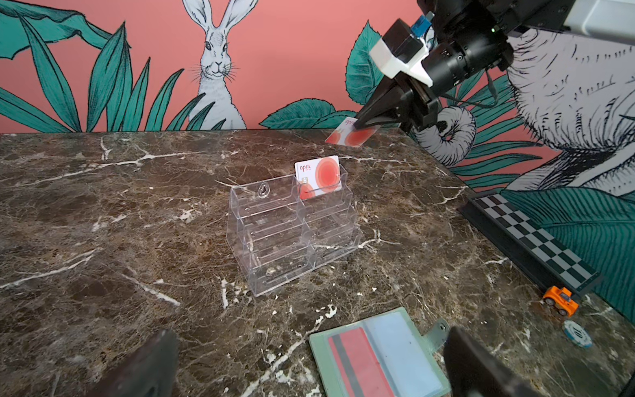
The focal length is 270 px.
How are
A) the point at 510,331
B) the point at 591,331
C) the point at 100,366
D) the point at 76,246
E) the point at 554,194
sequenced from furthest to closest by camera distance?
the point at 554,194 > the point at 591,331 > the point at 510,331 > the point at 76,246 > the point at 100,366

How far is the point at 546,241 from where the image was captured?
59.7cm

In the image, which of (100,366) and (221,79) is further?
(221,79)

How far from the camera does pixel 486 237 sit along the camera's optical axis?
61.3 cm

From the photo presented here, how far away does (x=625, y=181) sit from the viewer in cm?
57.9

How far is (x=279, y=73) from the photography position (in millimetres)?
656

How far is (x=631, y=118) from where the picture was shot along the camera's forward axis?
558mm

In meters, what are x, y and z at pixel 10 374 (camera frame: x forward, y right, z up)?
(0.249, -0.284, -0.153)

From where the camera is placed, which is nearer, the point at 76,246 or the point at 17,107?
the point at 76,246

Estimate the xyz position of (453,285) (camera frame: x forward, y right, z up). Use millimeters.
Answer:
(487, 233, -139)

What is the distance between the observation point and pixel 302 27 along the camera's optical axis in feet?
2.02

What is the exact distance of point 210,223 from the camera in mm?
432

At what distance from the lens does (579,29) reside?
0.922ft

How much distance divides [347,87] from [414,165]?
0.28 metres

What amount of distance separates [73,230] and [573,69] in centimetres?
98.1

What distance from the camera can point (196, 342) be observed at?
0.31 m

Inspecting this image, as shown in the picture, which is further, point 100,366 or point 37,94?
point 37,94

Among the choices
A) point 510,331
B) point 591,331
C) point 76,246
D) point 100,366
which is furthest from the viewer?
point 591,331

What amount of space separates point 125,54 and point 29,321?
1.405ft

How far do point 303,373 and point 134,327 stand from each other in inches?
7.73

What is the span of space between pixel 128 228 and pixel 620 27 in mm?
603

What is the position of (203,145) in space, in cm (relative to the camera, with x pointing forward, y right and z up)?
(57.4, -24.4, 10.8)

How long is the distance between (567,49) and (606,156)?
0.23 m
